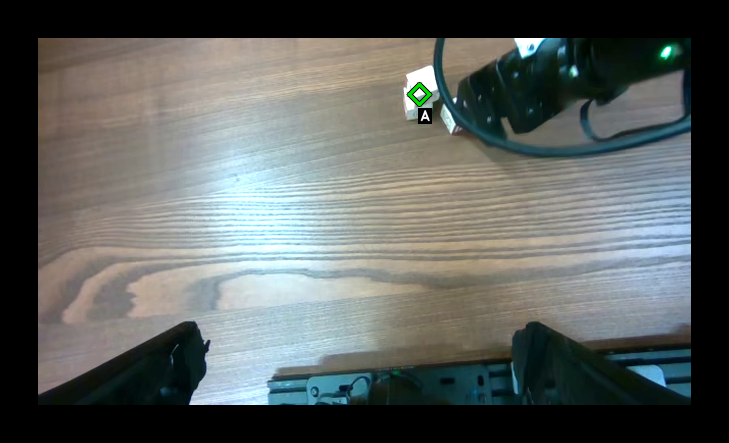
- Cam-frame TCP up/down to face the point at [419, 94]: up
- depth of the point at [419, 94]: 0.360 meters
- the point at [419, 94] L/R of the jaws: right
